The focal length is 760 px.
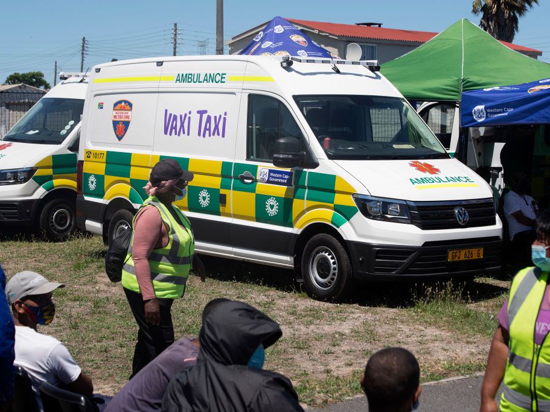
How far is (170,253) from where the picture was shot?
16.0ft

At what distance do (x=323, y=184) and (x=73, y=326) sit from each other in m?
2.82

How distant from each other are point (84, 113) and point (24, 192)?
5.91ft

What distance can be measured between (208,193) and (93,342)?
271 centimetres

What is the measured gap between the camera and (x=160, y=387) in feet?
10.8

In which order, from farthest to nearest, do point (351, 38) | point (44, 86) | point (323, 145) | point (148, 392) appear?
point (44, 86), point (351, 38), point (323, 145), point (148, 392)

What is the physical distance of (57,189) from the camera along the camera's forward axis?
1180 cm

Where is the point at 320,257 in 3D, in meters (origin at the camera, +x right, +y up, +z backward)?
(0.48, -0.55, -7.99)

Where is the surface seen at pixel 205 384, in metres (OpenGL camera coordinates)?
(-0.25, -0.66, -2.79)

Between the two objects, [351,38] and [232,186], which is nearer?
[232,186]

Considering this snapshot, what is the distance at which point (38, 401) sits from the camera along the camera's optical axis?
3.57m

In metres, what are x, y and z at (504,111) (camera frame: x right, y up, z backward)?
(2.71, 1.12, -8.94)

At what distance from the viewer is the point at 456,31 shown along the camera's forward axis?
12.9 m

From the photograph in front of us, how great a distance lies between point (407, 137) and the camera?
28.2 feet

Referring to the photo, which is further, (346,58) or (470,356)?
(346,58)

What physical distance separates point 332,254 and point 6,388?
513cm

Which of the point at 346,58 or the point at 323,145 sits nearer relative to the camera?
the point at 323,145

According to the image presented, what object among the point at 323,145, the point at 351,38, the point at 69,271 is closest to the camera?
the point at 323,145

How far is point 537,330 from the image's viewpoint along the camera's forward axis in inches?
123

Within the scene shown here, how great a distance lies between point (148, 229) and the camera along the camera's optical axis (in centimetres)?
478

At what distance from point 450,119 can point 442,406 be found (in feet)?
27.0

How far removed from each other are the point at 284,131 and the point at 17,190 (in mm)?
5053

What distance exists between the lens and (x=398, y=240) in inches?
293
